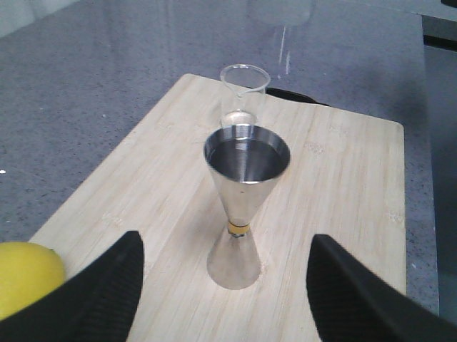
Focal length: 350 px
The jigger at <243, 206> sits 7.6cm from the gripper's fingertips.
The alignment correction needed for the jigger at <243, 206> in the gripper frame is 0.9cm to the right and 2.1cm down.
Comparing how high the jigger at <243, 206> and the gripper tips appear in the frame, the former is higher.
